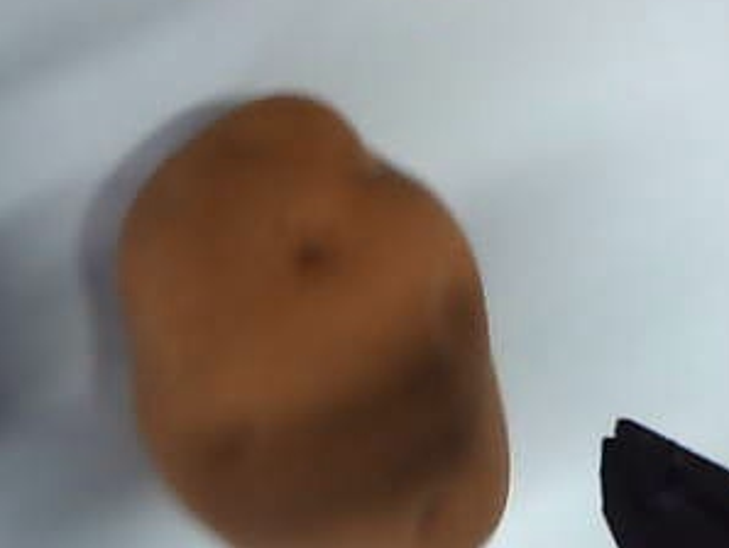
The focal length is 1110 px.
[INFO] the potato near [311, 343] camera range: 7.4 inches
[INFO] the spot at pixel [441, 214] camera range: 8.2 inches
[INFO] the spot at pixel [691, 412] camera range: 10.3 inches
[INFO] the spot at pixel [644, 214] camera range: 10.4 inches
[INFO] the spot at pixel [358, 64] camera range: 9.9 inches
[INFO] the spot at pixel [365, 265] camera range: 7.6 inches
